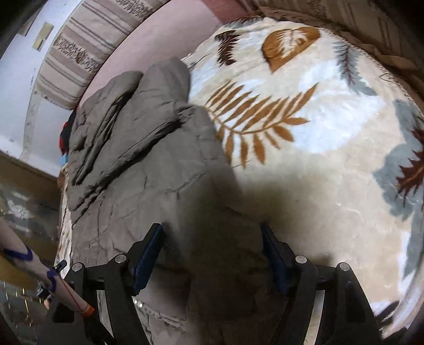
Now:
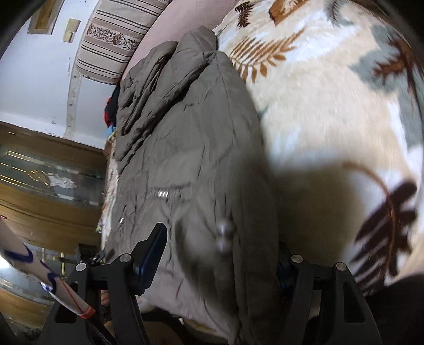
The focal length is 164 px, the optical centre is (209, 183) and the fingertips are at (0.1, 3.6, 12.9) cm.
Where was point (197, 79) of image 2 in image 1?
[163, 139]
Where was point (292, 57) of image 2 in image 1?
[303, 139]
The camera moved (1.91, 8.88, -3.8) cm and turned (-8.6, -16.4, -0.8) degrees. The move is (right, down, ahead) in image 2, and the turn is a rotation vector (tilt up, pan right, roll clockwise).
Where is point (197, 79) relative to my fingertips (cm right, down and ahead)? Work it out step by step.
Match in image 1: (163, 139)
Lens distortion: too large to triangulate
Depth by eye ≈ 22.5 cm
Right of the camera ≈ -2.0 cm
Down from the camera ≈ -16.7 cm
From the fingertips = (right, down, depth) - fingertips = (-2.0, -16.7, 22.5) - (0.1, 3.6, 12.9) = (-2.1, -20.3, 9.6) cm
Between the fingers? no
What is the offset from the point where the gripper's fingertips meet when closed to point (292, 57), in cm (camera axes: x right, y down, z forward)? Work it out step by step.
Match in image 1: (303, 139)
Lens distortion: too large to triangulate
Depth by eye ≈ 12.6 cm
Right of the camera ≈ 9.5 cm
Down from the camera ≈ -14.4 cm
From the fingertips = (right, down, depth) - fingertips = (9.5, -14.4, 12.6) - (0.1, 3.6, 12.9) = (9.4, -18.0, -0.3) cm
Between the fingers? no
